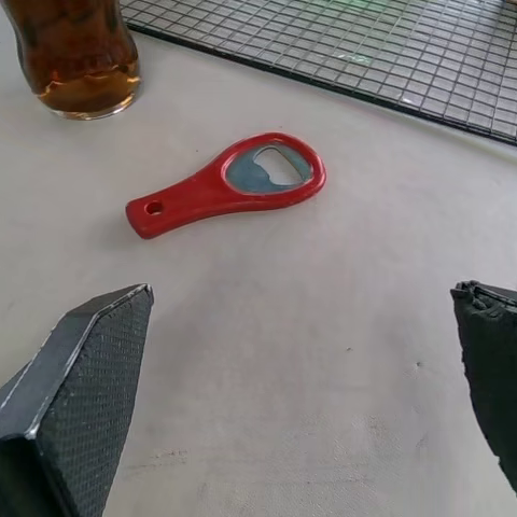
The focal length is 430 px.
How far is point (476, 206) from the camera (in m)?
0.18
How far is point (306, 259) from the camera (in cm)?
16.3
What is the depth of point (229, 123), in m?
0.21
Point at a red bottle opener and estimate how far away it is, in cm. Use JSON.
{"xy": [229, 185], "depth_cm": 17.9}
